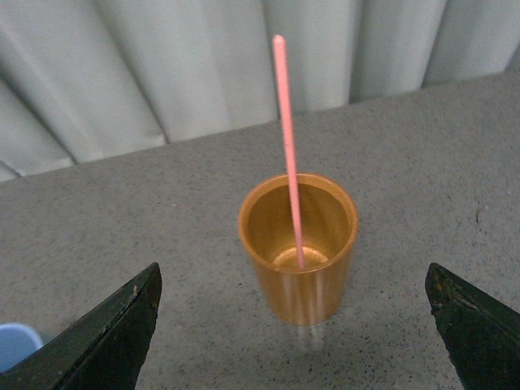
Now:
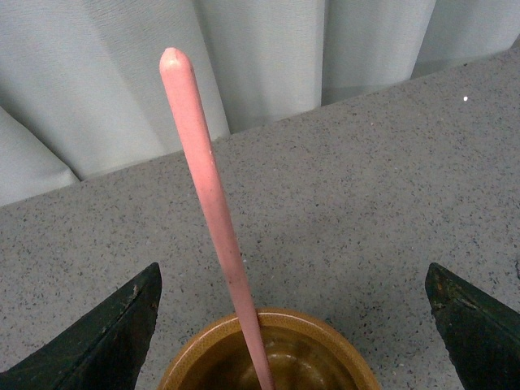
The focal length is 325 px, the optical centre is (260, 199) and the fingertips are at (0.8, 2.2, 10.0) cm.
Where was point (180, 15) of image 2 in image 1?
[255, 17]
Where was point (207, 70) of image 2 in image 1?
[267, 64]
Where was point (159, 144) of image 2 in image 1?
[228, 120]
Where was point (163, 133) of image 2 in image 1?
[232, 112]
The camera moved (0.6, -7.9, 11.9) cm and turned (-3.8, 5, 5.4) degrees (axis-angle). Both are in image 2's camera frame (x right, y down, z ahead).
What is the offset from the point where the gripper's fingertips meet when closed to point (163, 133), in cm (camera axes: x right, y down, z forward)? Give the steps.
Match in image 1: (232, 112)
Lens distortion: small
Corrected for the turn = (232, 112) rotated by (3.8, -5, -5.4) degrees = (193, 92)
Disparity in y = 92 - 133 = -41 px
Pixels from centre = 92 - 199 = -107 px
Depth = (focal length × move down - pixels from centre × move ahead) / disparity = (325 × (-7.9) - (-107) × 11.9) / (-41) = (-2567.5 - (-1273.3)) / (-41) = -1294.2 / (-41) = 31.6 cm
Right of the camera = (x - centre x) × depth / focal length = (163 - 260) × 31.6 / 325 = -9.4 cm
Down from the camera = (y - centre y) × depth / focal length = (133 - 199) × 31.6 / 325 = -6.4 cm
From the fingertips = (right, down, depth) - fingertips = (-9.4, -6.4, 31.6) - (0.8, 2.2, 10.0) = (-10.2, -8.6, 21.6) cm
Between the fingers? no
